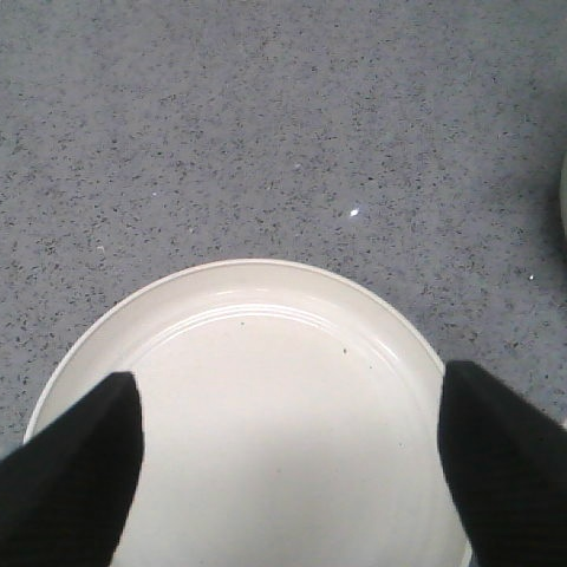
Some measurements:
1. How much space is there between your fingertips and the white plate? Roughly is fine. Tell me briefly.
Around 176 mm to the white plate.
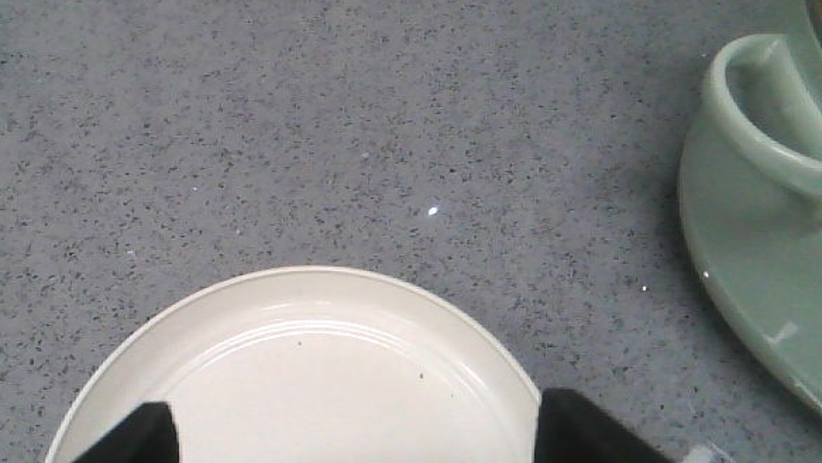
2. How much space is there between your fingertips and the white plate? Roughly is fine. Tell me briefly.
Around 177 mm to the white plate.
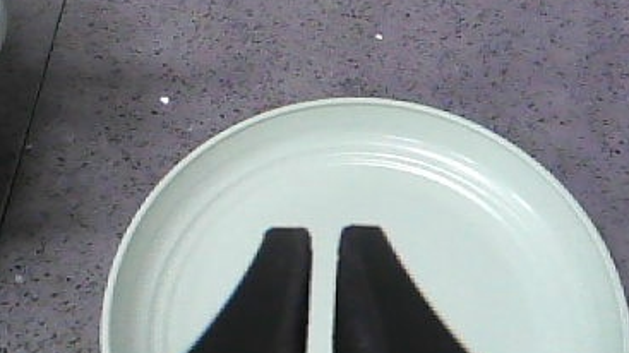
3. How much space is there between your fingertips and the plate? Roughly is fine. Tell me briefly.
Around 252 mm to the plate.
